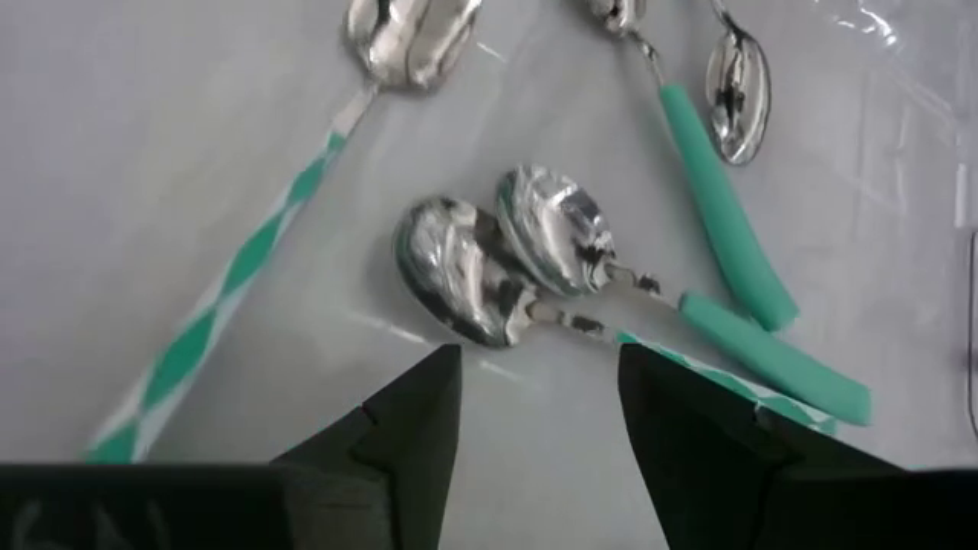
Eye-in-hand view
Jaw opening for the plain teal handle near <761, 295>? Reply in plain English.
Looks like 1.7 centimeters.

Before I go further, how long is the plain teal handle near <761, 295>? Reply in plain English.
Roughly 10.5 centimeters at its longest.

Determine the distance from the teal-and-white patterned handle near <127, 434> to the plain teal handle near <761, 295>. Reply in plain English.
I get 21.2 centimeters.

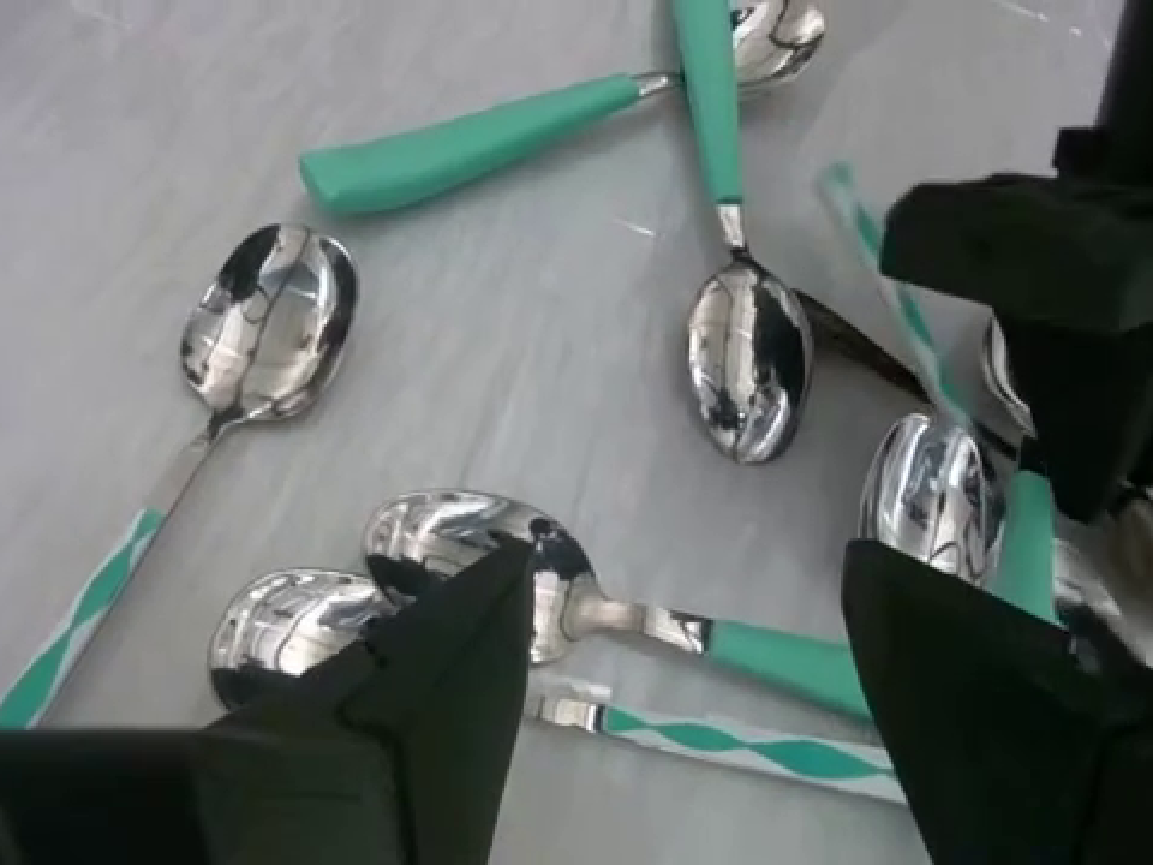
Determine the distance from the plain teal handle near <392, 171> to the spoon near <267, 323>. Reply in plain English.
I get 5.9 centimeters.

